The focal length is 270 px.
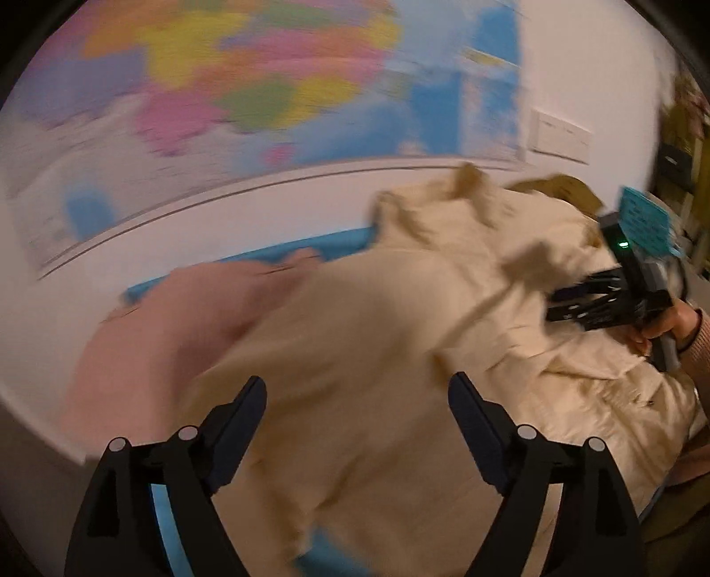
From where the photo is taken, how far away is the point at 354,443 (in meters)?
0.190

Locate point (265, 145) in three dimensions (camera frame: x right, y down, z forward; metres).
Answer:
(-0.121, -0.212, 0.311)

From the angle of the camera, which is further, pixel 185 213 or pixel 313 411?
pixel 185 213

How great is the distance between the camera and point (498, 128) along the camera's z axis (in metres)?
0.358

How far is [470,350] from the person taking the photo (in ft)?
0.771

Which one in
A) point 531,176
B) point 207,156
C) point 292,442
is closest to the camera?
point 292,442

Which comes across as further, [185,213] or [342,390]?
[185,213]

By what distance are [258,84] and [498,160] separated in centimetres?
41.3

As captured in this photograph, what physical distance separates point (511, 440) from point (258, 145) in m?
0.395

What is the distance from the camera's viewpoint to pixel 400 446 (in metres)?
0.191

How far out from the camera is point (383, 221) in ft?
1.260

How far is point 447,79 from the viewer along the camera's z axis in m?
0.293

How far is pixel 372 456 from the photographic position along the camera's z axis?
0.610ft

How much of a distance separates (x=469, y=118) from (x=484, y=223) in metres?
0.186

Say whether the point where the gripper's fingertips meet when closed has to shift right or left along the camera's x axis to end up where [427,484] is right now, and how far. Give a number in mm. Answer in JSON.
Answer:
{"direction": "right", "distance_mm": 55}

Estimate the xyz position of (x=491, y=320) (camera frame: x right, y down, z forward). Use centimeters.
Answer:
(14.1, 1.9, 25.7)

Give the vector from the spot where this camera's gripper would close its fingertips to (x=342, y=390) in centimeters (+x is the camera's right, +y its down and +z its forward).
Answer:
(-0.9, 3.2, 7.0)

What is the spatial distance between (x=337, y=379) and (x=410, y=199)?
0.280 meters

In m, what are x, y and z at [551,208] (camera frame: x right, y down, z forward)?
(0.314, -0.149, 0.333)

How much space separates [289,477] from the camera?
0.175 meters

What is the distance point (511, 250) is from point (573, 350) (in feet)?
0.546

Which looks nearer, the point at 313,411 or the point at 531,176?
the point at 313,411

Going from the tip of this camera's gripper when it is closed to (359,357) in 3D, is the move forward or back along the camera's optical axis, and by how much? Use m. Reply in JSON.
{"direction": "forward", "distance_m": 0.080}

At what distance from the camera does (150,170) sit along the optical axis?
0.267m

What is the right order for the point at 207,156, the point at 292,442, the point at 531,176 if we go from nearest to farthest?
the point at 292,442 < the point at 207,156 < the point at 531,176

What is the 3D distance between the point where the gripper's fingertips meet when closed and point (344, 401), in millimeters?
80

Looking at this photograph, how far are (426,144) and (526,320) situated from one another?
29.5cm
